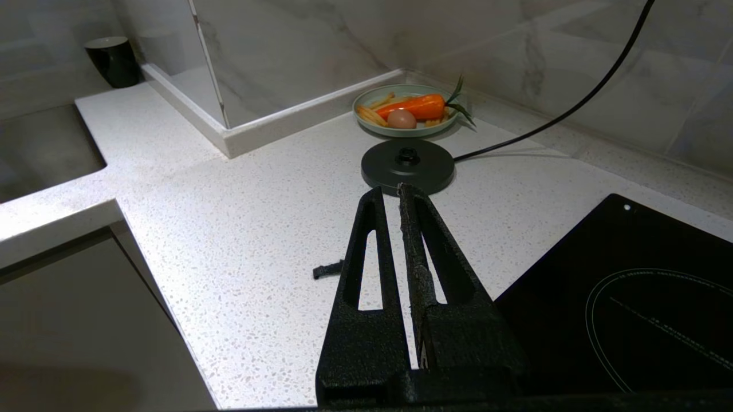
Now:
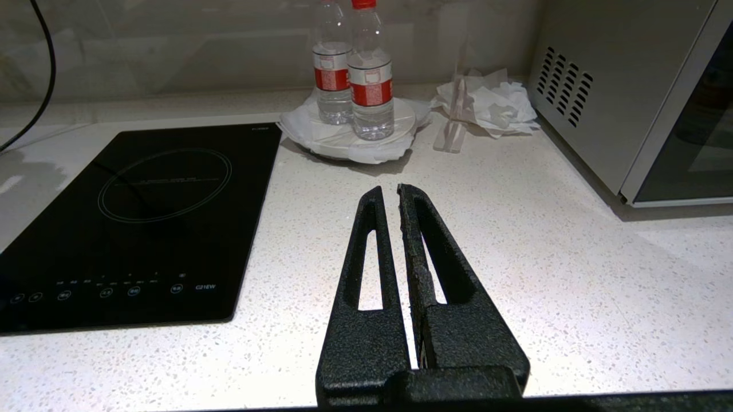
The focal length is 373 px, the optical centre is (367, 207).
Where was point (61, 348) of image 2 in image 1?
[232, 306]
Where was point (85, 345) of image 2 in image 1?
[253, 307]
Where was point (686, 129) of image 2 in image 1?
out of view
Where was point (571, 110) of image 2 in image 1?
out of view
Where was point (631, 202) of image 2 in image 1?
out of view
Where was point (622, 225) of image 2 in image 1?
out of view
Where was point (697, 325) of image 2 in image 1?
out of view
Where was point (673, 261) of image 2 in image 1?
out of view
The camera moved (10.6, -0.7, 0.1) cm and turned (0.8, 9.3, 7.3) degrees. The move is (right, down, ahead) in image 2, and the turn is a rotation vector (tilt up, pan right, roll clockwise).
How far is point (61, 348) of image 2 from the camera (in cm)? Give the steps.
Match in image 1: (232, 306)
Lens distortion: small
Without the rotation = (232, 306) rotated by (-0.8, -9.3, -7.3) degrees = (174, 341)
Shift in x = 174 - 61 = 113 px
Pixels from centre = 174 - 367 = -193 px
Depth = (focal length * move right - pixels from centre * move ahead) / shift = (373 * 10.6 - (-193) * 0.1) / 113 = (3953.8 - (-19.3)) / 113 = 3973.1 / 113 = 35.2 cm
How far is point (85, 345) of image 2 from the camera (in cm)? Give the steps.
Match in image 1: (253, 307)
Lens distortion: small
Without the rotation = (253, 307) rotated by (-0.8, -9.3, -7.3) degrees = (198, 338)
Shift in x = 198 - 85 = 113 px
Pixels from centre = 198 - 367 = -169 px
Depth = (focal length * move right - pixels from centre * move ahead) / shift = (373 * 10.6 - (-169) * 0.1) / 113 = (3953.8 - (-16.9)) / 113 = 3970.7 / 113 = 35.1 cm
